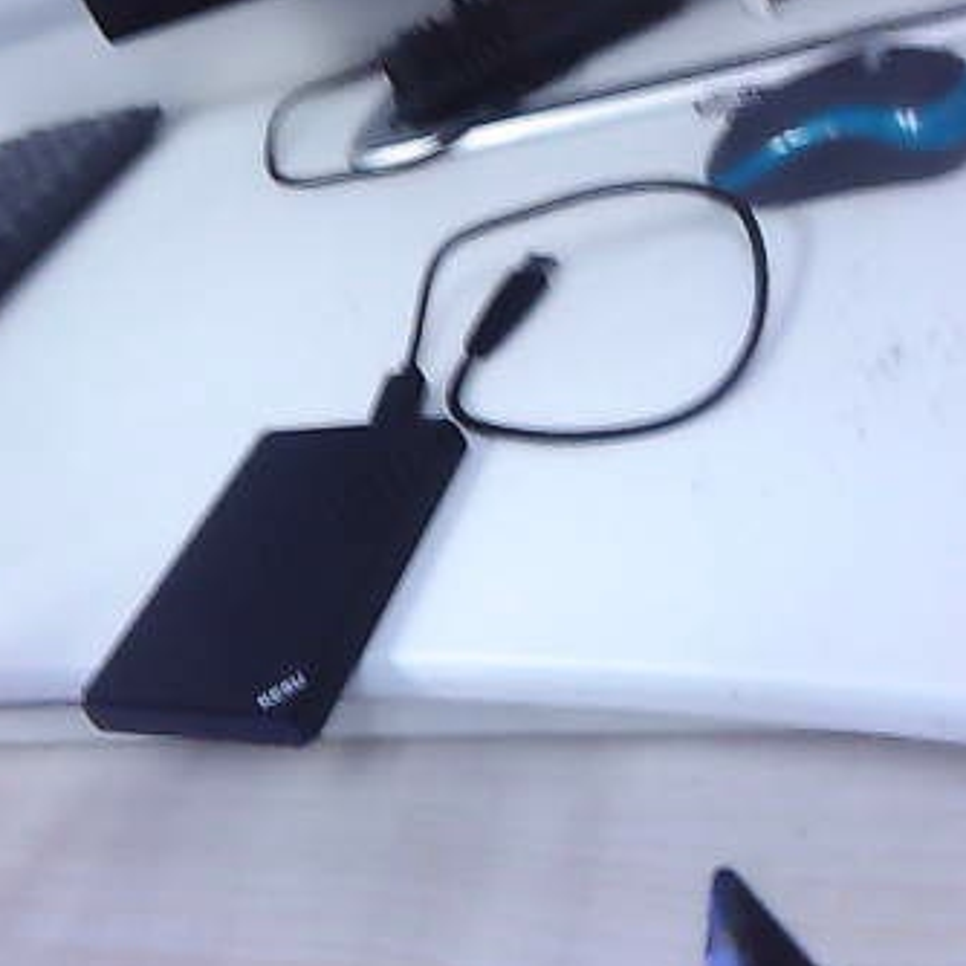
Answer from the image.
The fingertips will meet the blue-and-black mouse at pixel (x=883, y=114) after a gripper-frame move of 140 mm right, 68 mm down and 347 mm forward.
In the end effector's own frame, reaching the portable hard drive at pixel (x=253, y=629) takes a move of 52 mm left, 173 mm down and 217 mm forward.
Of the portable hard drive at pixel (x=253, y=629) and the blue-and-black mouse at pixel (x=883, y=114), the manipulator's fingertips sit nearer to the portable hard drive.
